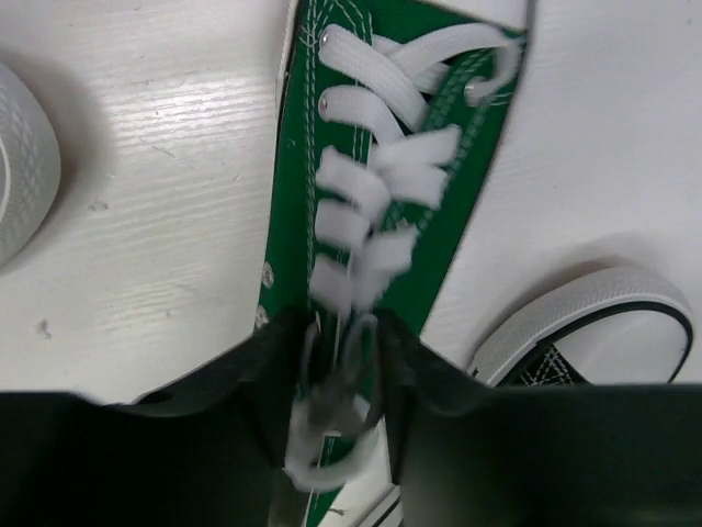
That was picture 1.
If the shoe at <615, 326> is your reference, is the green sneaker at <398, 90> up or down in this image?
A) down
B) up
B
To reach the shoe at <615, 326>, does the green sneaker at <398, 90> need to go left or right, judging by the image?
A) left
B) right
B
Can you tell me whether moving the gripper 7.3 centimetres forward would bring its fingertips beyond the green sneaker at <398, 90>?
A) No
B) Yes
B
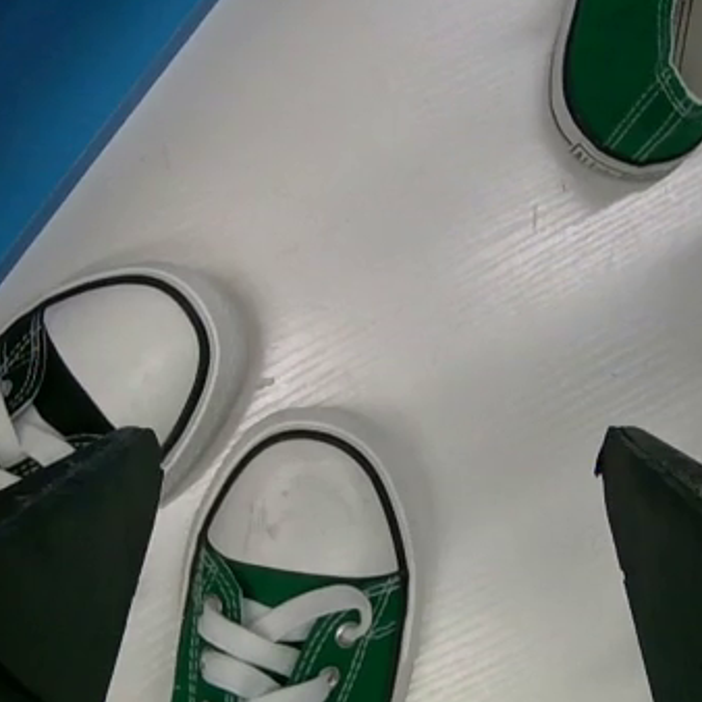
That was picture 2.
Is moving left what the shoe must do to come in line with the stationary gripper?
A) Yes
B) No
B
